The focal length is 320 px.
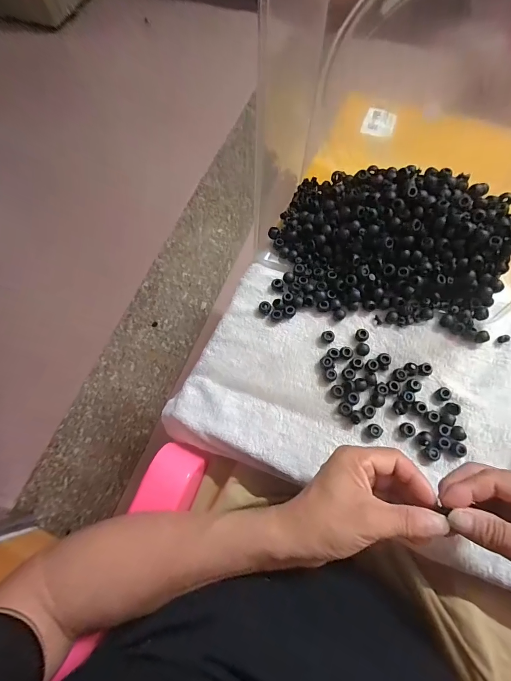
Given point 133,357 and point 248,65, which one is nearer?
point 133,357

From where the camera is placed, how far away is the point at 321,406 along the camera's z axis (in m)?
0.366

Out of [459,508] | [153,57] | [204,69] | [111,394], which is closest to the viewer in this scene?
[459,508]

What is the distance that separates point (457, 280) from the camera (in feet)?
1.221

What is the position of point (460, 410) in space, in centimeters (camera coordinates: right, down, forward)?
(22.7, 7.8, 35.6)

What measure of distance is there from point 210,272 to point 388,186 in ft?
2.332

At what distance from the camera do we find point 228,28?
1261 millimetres

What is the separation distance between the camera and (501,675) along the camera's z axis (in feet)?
1.044

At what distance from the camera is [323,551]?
0.793 feet

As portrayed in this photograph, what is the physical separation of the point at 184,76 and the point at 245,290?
1.203m

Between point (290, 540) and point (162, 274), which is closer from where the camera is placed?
point (290, 540)

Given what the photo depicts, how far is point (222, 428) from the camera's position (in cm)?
36.2

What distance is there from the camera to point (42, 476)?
2.698 ft

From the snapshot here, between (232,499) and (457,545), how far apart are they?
231 mm

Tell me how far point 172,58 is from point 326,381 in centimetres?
134.9

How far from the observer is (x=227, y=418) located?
0.366 m

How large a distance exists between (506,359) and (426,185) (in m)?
0.223

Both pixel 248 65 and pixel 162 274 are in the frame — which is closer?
pixel 162 274

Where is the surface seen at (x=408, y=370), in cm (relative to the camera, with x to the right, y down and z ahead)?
(17.4, 3.5, 36.7)

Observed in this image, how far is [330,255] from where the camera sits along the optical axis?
0.403 meters

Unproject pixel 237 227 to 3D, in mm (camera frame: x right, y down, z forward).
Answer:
(-62, -381, 1088)

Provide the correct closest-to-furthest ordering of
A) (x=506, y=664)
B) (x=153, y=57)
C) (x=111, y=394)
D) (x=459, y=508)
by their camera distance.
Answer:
(x=459, y=508)
(x=506, y=664)
(x=111, y=394)
(x=153, y=57)

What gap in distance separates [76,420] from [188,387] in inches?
26.22
